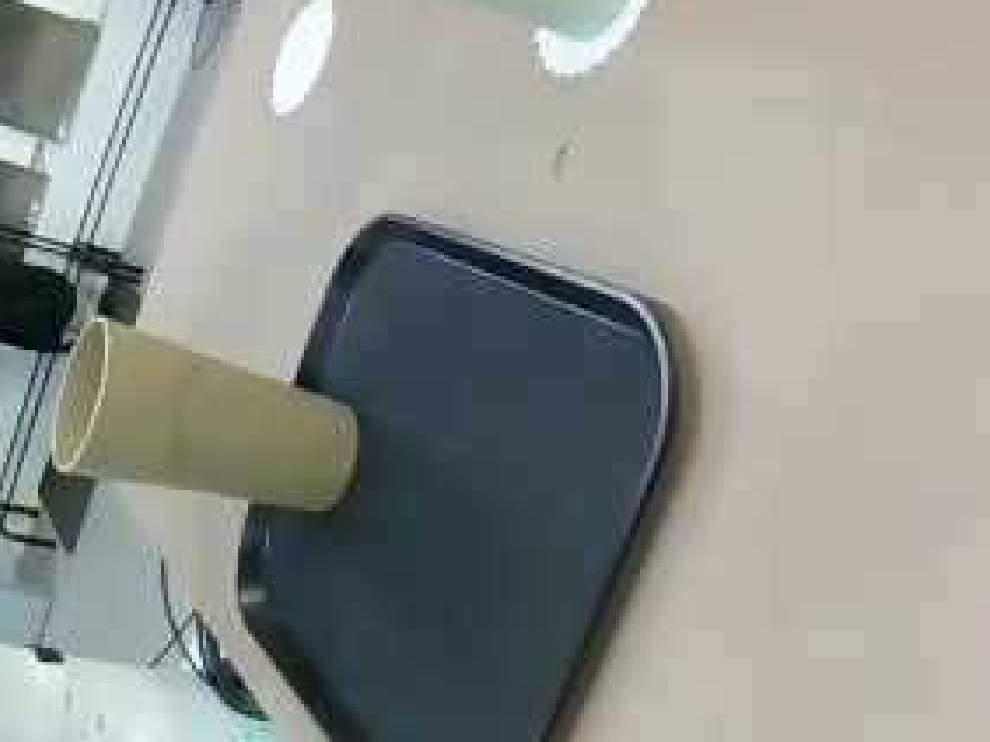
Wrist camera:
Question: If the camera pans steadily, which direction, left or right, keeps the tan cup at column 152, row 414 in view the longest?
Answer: left

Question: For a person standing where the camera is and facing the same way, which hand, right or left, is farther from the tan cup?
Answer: right

